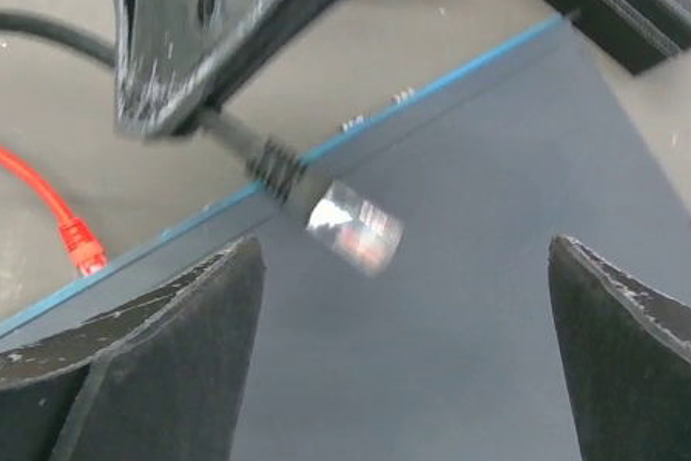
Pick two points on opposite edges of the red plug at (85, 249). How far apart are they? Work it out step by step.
Actual span ≈ 2.8 cm
Edge pixels: (71, 221), (96, 272)
Span in pixels = √((96 − 71)² + (272 − 221)²) = 57 px
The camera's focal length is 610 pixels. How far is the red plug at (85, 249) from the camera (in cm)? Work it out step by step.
Distance from the camera = focal length × actual span ÷ span in pixels = 610 × 2.8 ÷ 57 = 30.0 cm
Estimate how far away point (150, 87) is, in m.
0.153
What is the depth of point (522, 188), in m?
0.397
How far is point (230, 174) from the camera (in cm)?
35.6
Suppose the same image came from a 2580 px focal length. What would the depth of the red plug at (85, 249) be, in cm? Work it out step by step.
Distance from the camera = focal length × actual span ÷ span in pixels = 2580 × 2.8 ÷ 57 = 126.7 cm
